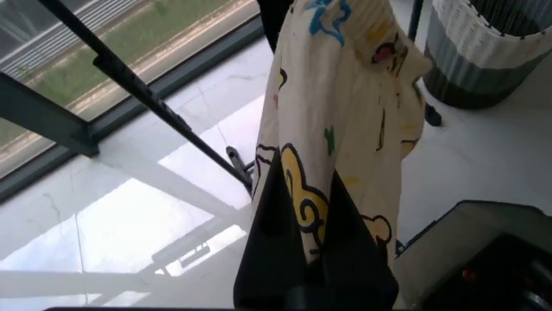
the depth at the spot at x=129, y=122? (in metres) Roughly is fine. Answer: 1.5 meters
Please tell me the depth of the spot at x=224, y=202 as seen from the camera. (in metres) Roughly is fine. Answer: 1.1 meters
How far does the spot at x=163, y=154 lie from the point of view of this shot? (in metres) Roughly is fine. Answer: 1.3 meters
